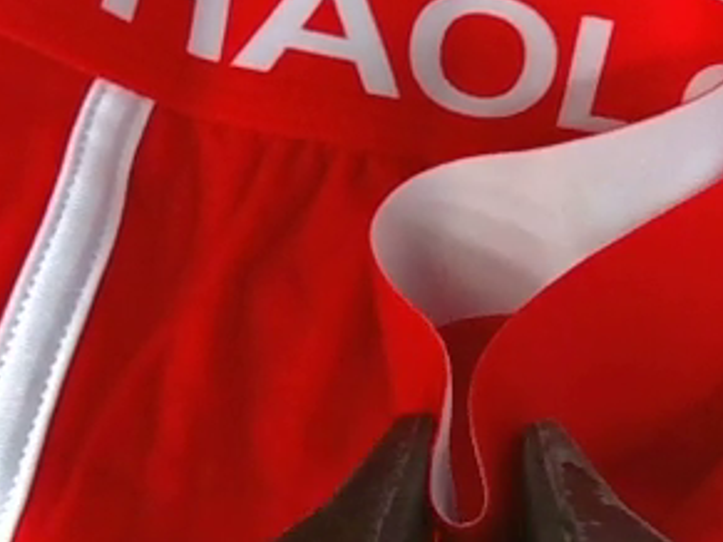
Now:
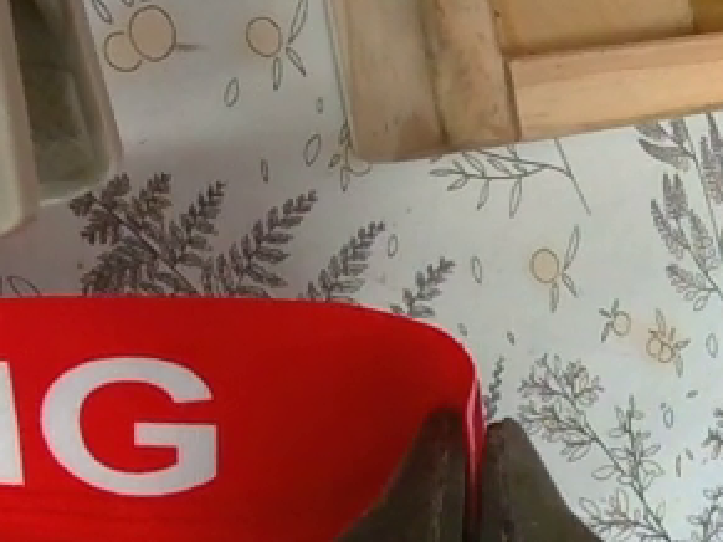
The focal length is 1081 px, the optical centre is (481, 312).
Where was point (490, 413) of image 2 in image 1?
out of view
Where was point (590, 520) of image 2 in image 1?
out of view
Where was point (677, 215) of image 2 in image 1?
out of view
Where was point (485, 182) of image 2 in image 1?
out of view
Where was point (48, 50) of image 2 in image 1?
moved
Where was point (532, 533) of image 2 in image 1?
on the gripper
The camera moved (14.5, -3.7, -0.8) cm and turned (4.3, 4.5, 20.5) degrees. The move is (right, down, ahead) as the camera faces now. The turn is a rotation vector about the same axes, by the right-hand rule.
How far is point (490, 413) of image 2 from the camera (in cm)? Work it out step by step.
Same point in image 1: out of view, so can't triangulate
Depth by eye: about 27.2 cm
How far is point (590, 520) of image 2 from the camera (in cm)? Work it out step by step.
Same point in image 1: out of view, so can't triangulate
Depth by eye: about 28.7 cm
